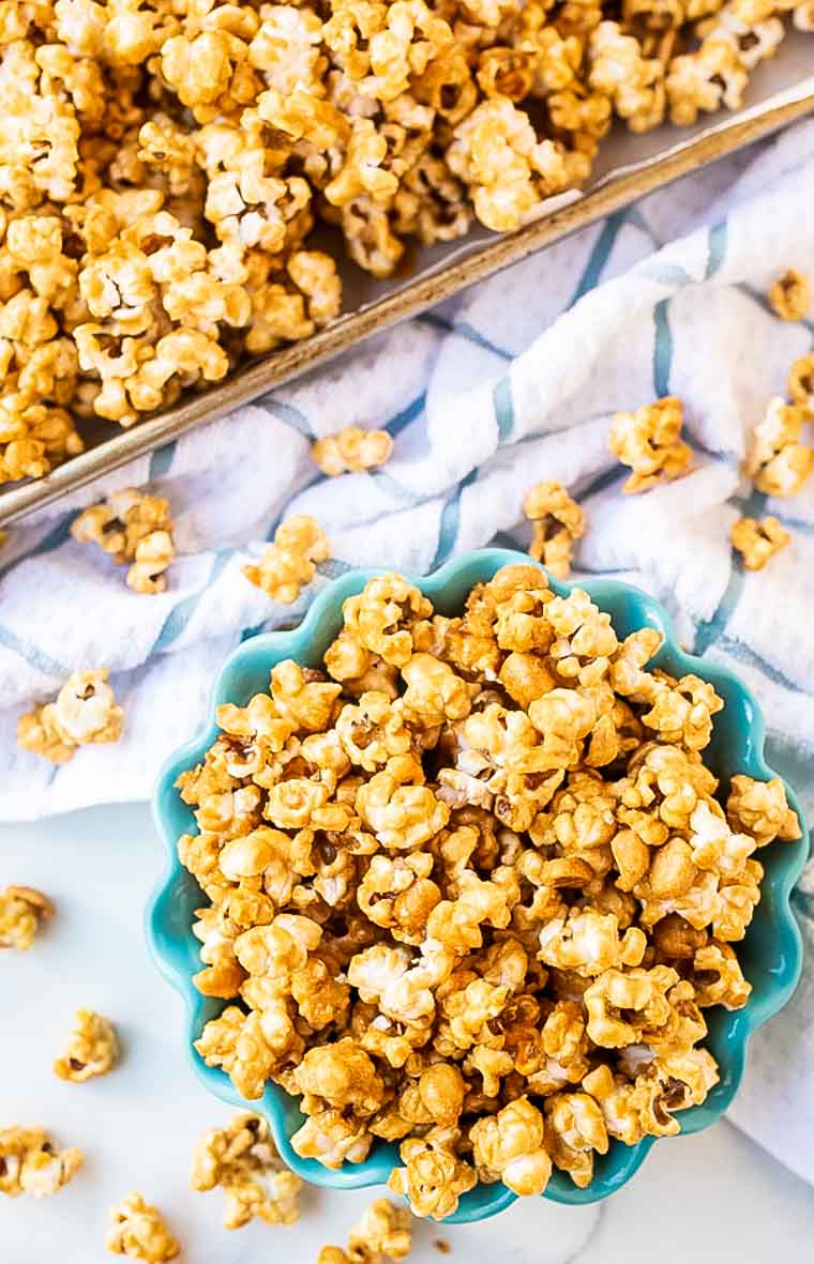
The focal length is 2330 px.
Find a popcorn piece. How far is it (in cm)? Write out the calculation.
Pixel: (505, 163)
Edge pixels: (478, 105), (526, 214)
Span in pixels = √((526 − 478)² + (214 − 105)²) = 119 px
Physical span ≈ 3.0 cm
Distance from the camera = focal length × physical span / span in pixels = 2330 × 3.0 / 119 = 58.7 cm
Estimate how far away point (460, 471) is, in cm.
60.3
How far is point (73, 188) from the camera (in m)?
0.570
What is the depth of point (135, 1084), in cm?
61.1
